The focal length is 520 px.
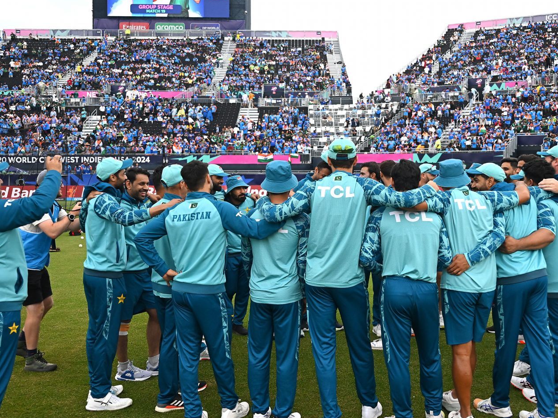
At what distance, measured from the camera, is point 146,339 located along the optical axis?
7.03 metres

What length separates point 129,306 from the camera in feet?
17.6

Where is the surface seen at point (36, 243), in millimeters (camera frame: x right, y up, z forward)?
(-2774, -400, 6077)

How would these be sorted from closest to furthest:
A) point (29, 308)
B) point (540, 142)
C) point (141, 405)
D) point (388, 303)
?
point (388, 303), point (141, 405), point (29, 308), point (540, 142)

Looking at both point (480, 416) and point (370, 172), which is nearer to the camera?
point (480, 416)

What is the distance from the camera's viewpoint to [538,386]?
4414mm

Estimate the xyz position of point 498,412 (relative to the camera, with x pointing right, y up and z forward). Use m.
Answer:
(1.98, -1.84, 4.65)

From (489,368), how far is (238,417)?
2.94 metres

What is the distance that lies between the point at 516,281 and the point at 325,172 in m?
2.76

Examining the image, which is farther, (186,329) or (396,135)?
(396,135)

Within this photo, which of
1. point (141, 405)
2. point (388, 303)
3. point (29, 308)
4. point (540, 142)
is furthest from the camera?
point (540, 142)

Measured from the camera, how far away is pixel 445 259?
14.2ft

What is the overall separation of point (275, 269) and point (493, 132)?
31.4 m

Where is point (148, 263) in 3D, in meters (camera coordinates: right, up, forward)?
(-1.16, -0.48, 4.70)

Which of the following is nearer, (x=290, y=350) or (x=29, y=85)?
(x=290, y=350)

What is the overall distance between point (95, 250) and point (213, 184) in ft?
4.58

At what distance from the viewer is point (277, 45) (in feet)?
176

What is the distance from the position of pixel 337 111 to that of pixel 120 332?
124ft

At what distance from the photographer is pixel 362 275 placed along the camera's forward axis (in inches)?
171

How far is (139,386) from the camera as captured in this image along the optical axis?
5581 mm

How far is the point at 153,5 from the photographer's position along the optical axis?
5606 cm

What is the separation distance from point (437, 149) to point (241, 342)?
1092 inches

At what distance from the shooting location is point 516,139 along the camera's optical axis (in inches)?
1215
